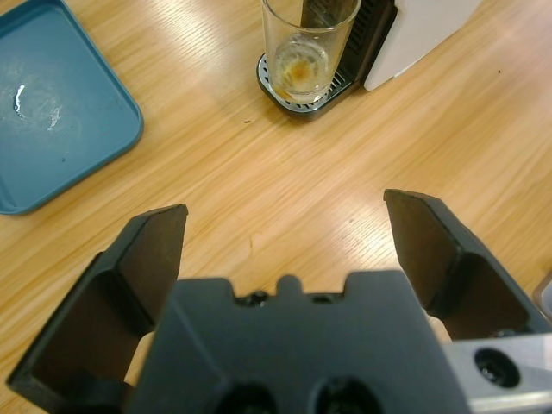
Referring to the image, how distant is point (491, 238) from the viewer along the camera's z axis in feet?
0.88

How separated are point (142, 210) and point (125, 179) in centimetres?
3.8

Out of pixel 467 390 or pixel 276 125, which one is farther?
pixel 276 125

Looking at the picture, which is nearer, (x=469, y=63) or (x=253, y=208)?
(x=253, y=208)

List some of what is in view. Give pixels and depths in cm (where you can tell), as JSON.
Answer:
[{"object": "clear glass", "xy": [310, 45]}, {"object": "teal tray", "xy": [52, 113], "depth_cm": 26.4}, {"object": "drip tray", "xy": [300, 111], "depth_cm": 25.4}]

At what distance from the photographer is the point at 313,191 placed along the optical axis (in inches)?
10.48

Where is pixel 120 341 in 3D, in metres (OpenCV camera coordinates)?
(-0.049, 0.036, 0.078)

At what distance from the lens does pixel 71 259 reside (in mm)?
240

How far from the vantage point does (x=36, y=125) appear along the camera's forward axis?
0.26m

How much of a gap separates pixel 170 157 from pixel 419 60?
0.31 m

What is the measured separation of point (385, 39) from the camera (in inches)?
8.61

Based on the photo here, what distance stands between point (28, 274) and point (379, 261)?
33.6 centimetres

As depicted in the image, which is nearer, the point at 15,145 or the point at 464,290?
the point at 464,290

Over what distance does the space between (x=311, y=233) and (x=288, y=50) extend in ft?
0.52

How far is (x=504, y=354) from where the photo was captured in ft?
0.15

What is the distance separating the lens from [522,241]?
0.879 ft

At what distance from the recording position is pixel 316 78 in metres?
0.22

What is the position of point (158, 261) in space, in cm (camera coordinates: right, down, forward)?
(-4.5, 1.4, 9.4)
